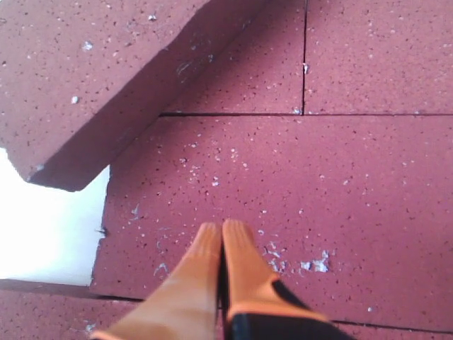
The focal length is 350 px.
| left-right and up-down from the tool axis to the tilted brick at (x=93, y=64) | left by 0.08 m, up by 0.05 m |
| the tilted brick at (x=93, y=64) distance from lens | 0.21 m |
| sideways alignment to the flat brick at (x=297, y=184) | right by 0.05 m |
